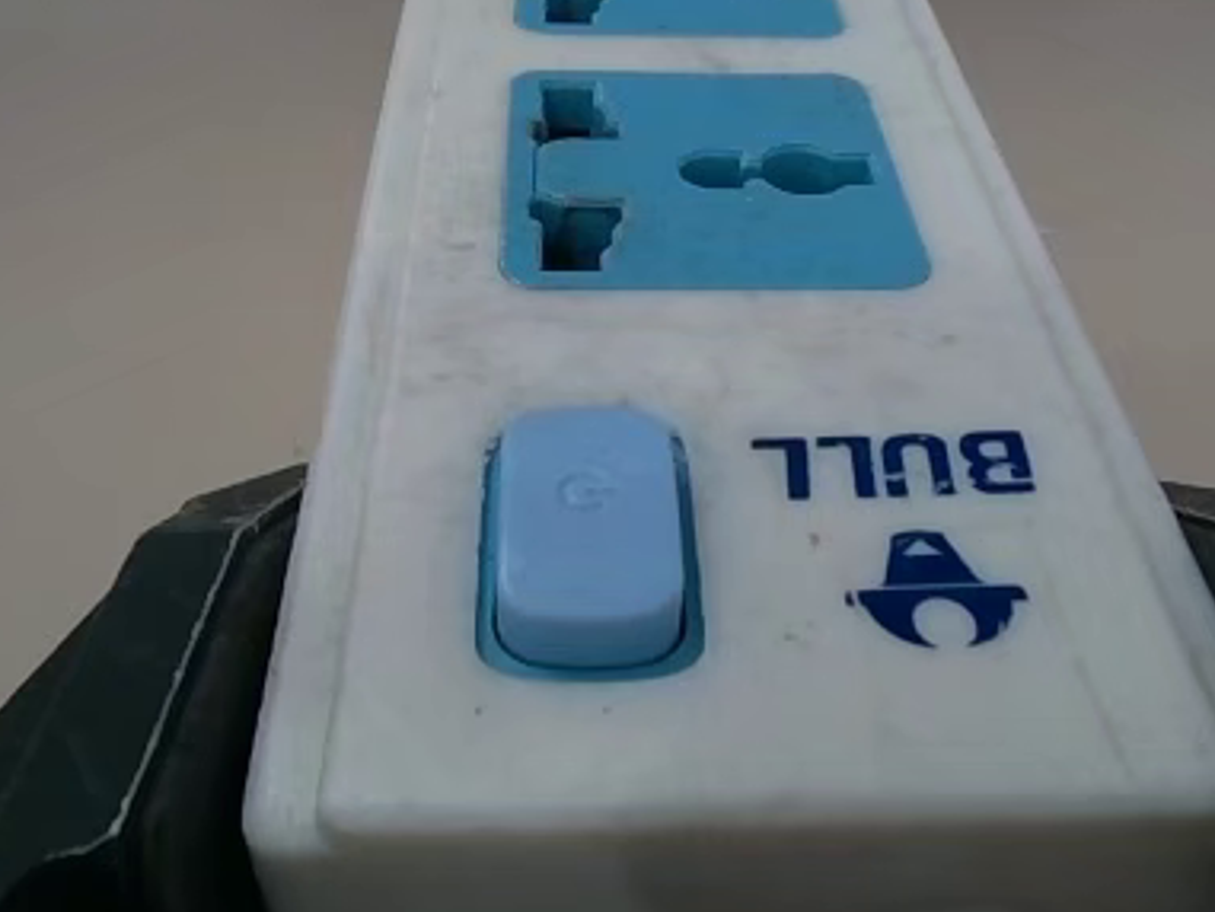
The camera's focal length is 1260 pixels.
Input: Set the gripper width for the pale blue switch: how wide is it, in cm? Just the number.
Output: 1
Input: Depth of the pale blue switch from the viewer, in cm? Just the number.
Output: 7
